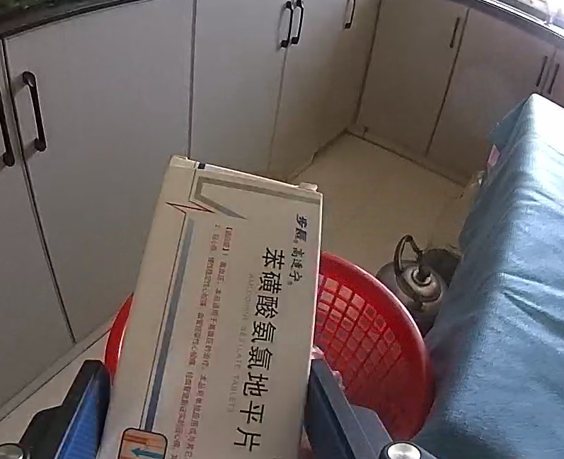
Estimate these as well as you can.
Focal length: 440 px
### Q: distance between the spot at [404, 3] and the spot at [436, 31] (centimetres)?
17 cm

### Of the spot at [462, 44] and the spot at [36, 70], is the latter farther from the camera? Yes or no?
no

### How far is the spot at [219, 225] from me, looking through this camera (centimetres)?
13 cm

### Can you tell me which is farther away, the spot at [542, 319] or the spot at [404, 3]?
the spot at [404, 3]

### Compute the depth of the spot at [330, 106] in camera coordinates. Use centimetres.
159 cm

### depth from camera for the spot at [436, 31]
Use centimetres.
154 cm

